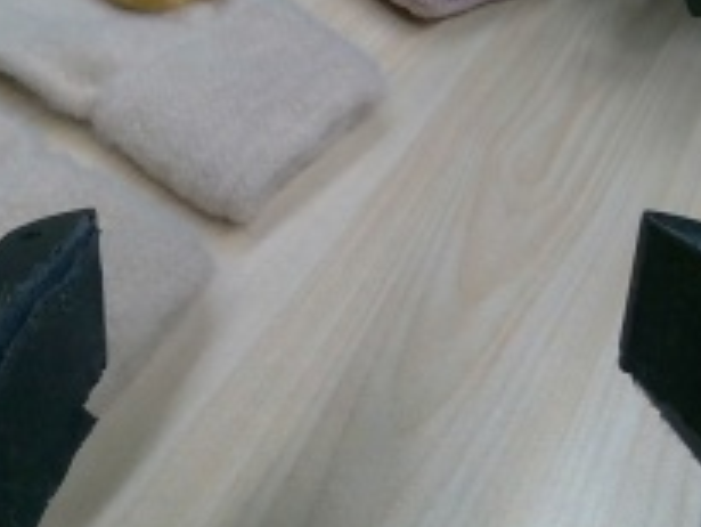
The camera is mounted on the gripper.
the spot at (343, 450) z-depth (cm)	16
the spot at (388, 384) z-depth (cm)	18
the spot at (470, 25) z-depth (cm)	27
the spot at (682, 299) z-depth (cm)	9
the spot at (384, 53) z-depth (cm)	25
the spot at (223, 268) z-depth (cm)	18
